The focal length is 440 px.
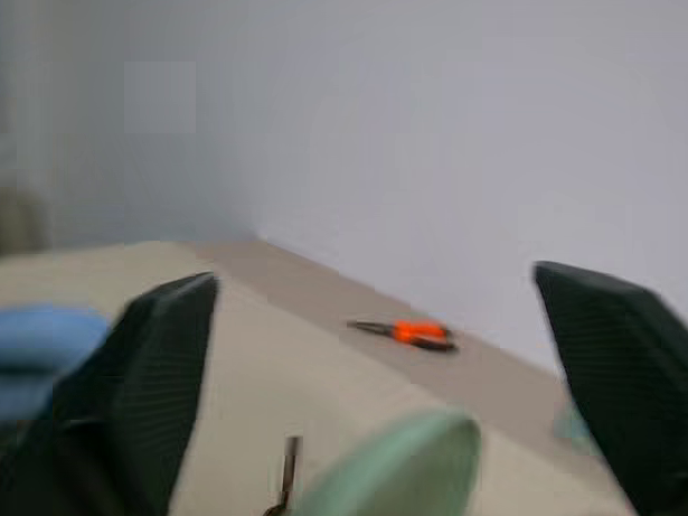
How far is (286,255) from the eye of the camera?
871 millimetres

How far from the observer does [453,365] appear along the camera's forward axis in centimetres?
58.2

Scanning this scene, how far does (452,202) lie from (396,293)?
186 mm

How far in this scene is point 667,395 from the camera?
0.205 ft

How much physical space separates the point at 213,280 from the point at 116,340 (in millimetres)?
33

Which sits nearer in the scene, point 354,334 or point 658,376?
point 658,376

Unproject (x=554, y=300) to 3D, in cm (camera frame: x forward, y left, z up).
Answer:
(9.2, -4.3, -0.9)

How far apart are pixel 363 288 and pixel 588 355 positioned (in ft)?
2.32

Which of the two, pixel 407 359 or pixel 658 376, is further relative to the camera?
pixel 407 359

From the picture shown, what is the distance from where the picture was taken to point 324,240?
846 millimetres

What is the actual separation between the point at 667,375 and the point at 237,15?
0.99m

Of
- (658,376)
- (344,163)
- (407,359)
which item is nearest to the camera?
(658,376)

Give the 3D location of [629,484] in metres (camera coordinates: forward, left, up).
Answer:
(0.071, -0.046, -0.036)

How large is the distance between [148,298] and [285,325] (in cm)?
53.1

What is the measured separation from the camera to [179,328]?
7.6 cm

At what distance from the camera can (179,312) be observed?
3.00 inches

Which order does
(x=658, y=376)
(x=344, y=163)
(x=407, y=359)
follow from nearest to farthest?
(x=658, y=376)
(x=407, y=359)
(x=344, y=163)

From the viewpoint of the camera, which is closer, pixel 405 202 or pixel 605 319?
pixel 605 319

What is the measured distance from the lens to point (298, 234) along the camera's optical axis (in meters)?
0.88

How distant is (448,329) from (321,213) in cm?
33.2

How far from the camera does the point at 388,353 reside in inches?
22.93

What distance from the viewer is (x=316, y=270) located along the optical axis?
829mm

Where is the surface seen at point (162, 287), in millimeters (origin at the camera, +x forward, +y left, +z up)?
(82, 34, -5)
